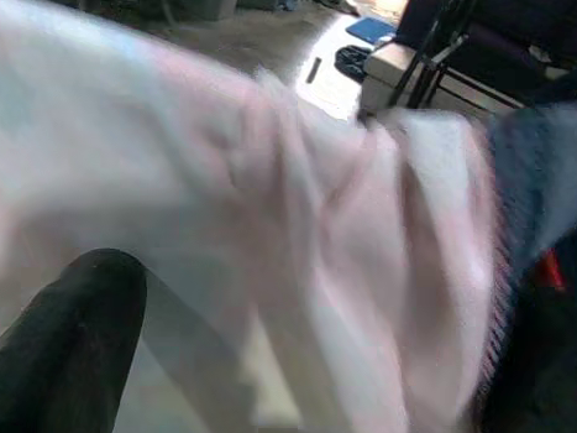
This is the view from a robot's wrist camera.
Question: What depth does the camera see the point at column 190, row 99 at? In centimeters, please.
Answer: Around 8.3 centimeters.

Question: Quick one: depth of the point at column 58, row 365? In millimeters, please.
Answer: 60 millimeters or so.

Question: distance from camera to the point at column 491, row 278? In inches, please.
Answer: 2.8 inches or so.

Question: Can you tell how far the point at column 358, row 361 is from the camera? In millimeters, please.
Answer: It's 88 millimeters away.

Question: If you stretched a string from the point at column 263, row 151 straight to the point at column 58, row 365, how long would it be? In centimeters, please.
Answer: Roughly 4.3 centimeters in a straight line.

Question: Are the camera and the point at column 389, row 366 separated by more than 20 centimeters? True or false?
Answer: False

